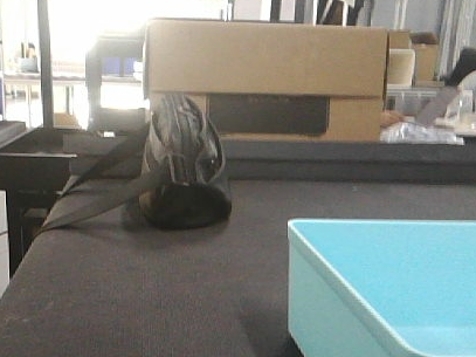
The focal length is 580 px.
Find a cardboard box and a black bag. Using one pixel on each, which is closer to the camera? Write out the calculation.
Cardboard box: at (267, 81), depth ~ 114.8 cm
Black bag: at (181, 187), depth ~ 80.7 cm
Compare the depths: 80.7 < 114.8
Closer to the camera: black bag
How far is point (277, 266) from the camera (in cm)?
67.4
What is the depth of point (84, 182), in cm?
111.2
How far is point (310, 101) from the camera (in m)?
1.190
